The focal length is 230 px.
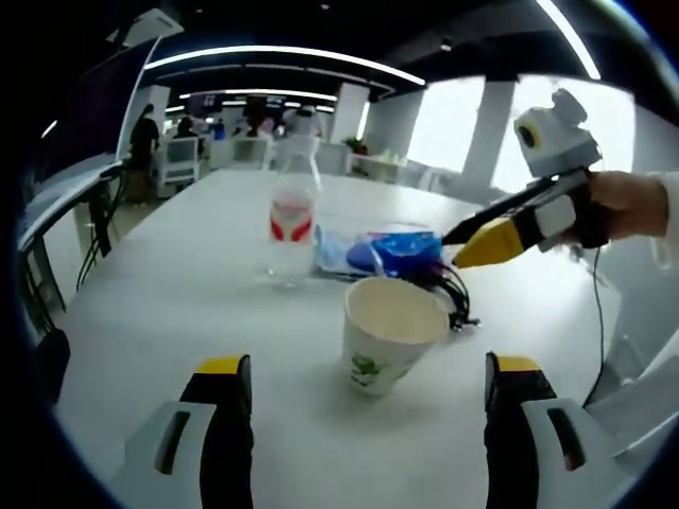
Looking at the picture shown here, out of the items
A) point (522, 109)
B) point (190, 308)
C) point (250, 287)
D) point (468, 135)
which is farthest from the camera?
point (468, 135)

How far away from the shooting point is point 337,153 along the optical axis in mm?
1301

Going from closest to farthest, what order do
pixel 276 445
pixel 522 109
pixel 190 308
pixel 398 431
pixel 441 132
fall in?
1. pixel 276 445
2. pixel 398 431
3. pixel 190 308
4. pixel 522 109
5. pixel 441 132

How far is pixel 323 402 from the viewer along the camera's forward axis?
0.500 feet

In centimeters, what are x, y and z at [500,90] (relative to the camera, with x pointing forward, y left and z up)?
(202.6, -194.5, 240.3)

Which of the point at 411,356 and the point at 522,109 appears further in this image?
the point at 522,109

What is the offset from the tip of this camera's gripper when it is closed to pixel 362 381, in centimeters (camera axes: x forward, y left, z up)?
(3.0, -0.3, -4.1)

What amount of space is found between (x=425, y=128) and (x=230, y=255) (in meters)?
4.545

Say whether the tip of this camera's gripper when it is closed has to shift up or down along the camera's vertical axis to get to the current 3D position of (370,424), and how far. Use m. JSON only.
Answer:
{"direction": "down", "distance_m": 0.077}

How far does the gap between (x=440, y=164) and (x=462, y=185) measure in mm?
683

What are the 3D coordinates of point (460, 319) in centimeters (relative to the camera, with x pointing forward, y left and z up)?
(26.2, -12.6, -7.5)

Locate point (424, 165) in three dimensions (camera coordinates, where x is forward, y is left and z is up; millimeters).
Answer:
(2951, -902, 1369)

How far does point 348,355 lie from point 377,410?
5.7 centimetres

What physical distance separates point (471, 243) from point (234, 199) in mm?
568

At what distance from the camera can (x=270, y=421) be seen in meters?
0.125

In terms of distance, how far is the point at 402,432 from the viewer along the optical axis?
139 millimetres

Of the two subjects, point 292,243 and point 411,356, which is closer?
point 411,356

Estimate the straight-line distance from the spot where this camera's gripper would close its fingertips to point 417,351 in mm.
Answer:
38

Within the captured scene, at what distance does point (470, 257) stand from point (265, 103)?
3.507m

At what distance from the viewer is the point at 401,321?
18.7cm

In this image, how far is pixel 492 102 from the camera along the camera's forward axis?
221.2 centimetres

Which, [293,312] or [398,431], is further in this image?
[293,312]

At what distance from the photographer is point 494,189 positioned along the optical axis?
2.494 metres

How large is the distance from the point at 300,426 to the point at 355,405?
0.159ft

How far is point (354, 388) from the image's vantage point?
0.170 metres

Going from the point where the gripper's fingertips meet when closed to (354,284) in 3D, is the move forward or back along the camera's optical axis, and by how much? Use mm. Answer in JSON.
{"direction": "forward", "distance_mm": 37}

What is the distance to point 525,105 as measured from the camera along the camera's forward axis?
1.739 m
